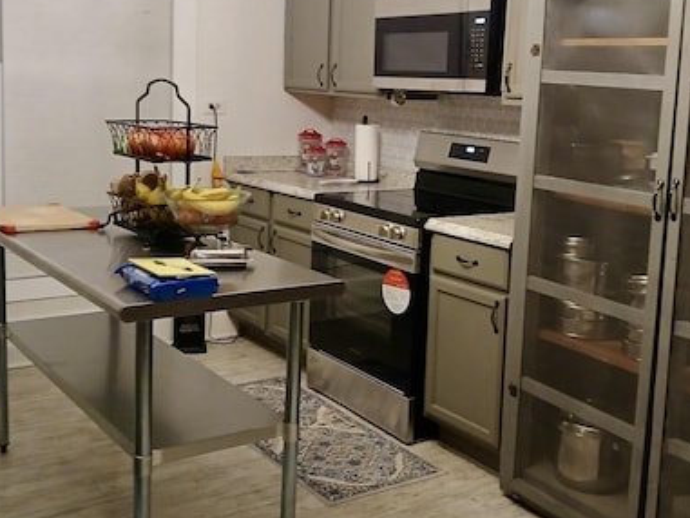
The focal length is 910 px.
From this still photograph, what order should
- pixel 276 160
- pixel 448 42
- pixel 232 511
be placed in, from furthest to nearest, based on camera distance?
pixel 276 160 → pixel 448 42 → pixel 232 511

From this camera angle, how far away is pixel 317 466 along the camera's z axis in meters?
3.51

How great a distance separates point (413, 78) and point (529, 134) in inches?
45.7

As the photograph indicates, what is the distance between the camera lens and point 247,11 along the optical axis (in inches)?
199

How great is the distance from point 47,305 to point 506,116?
2.50 metres

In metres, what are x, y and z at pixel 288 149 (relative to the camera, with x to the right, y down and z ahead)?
(-0.33, -0.65, 5.32)

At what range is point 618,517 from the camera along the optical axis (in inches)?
113

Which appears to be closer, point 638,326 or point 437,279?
point 638,326

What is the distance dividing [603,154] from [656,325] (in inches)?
22.6

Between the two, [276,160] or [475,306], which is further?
[276,160]

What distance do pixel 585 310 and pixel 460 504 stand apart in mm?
829

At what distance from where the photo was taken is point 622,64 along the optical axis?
9.05 ft

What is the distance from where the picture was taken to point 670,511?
2698 mm

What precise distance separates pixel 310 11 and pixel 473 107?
3.87 feet

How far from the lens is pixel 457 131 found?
4.48m

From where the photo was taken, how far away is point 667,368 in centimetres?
264

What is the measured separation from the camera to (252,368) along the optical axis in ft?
15.4

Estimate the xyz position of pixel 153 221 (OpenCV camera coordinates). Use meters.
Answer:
(-0.58, -0.11, 2.78)

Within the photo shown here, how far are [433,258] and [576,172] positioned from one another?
79 centimetres

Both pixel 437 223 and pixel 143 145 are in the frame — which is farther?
pixel 437 223

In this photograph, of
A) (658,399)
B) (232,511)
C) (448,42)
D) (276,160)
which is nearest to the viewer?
(658,399)

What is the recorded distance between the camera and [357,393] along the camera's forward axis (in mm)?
3993

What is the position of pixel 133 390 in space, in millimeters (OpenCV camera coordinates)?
(-642, 396, 2816)
